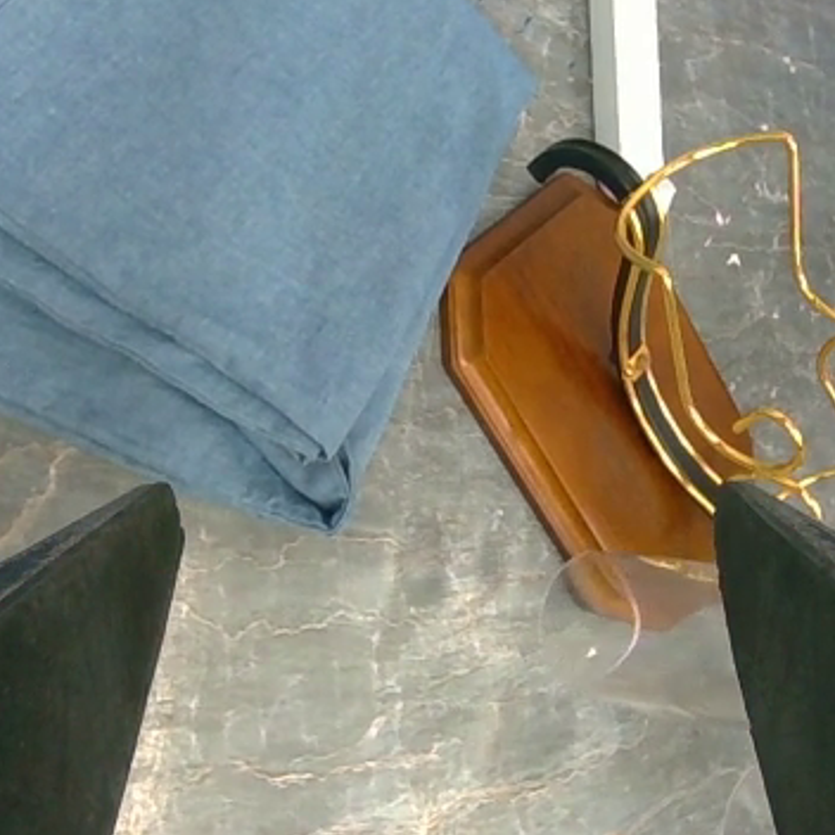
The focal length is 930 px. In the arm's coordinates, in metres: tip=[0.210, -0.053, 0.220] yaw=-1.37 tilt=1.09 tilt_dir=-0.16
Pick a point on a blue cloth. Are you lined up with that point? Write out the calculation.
Blue cloth: at (153, 183)
Going straight down, the gripper lands at: (112, 487)
Gap right in the picture: about 0.006 m
Gap up in the picture: about 0.106 m
Picture right, in the arm's axes = (cos(yaw), sin(yaw)) = (cos(-1.37), sin(-1.37)) = (0.199, -0.980)
Picture up, in the arm's axes = (-sin(yaw), cos(yaw)) = (0.980, 0.199)
Move = gap right * picture right + gap up * picture up = 0.006 * (0.199, -0.980) + 0.106 * (0.980, 0.199) = (0.105, 0.015) m
New position = tip + move = (0.210, -0.053) + (0.105, 0.015) = (0.315, -0.038) m
Distance to move = sqrt(0.105^2 + 0.015^2) = 0.106 m
Lined up (within 0.02 m)? 0.106 >= 0.02, so no
